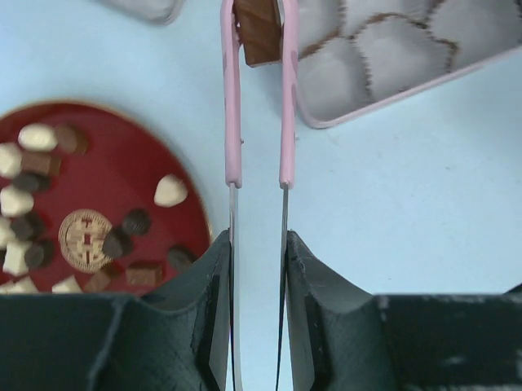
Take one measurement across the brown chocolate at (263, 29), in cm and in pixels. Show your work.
True size ≈ 1.9 cm
Endpoints: (238, 34), (281, 27)
Size in pixels = sqrt((281 - 238)^2 + (34 - 27)^2) = 44 px
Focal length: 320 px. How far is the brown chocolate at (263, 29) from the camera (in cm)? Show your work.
Depth = focal length * true size / size in pixels = 320 * 1.9 / 44 = 13.8 cm
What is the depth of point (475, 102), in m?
0.286
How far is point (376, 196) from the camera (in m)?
0.310
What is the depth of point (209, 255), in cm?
11.0
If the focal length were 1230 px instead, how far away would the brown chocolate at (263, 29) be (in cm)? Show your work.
Depth = focal length * true size / size in pixels = 1230 * 1.9 / 44 = 53.1 cm
